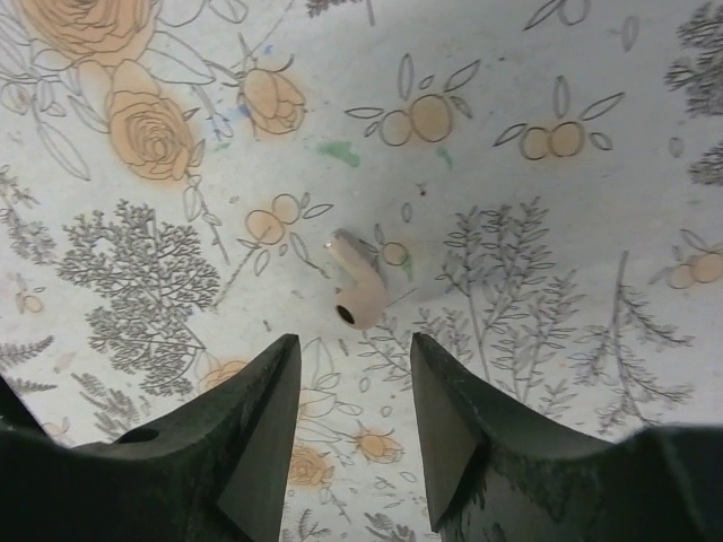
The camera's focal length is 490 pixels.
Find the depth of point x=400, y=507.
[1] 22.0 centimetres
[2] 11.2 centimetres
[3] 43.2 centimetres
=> [1]
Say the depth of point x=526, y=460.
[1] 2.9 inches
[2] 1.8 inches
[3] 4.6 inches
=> [2]
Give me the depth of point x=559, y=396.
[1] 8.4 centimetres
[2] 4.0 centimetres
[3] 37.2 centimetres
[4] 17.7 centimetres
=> [4]
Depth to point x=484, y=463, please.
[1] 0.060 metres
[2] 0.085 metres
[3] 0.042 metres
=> [1]
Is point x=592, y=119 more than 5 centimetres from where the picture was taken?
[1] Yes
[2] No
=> [1]
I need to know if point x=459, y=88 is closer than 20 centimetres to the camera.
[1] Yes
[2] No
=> [1]
